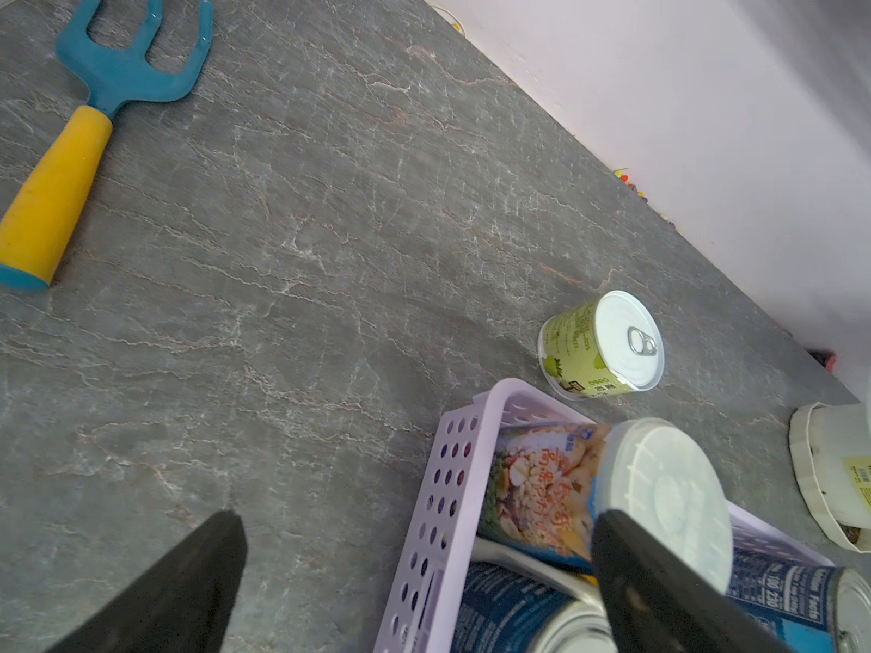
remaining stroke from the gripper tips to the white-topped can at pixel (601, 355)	16.7 centimeters.
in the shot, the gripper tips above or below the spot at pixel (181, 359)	Below.
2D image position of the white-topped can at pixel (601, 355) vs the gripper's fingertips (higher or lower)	Higher.
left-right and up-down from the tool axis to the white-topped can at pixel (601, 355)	Right by 13.8 centimeters, down by 5.4 centimeters.
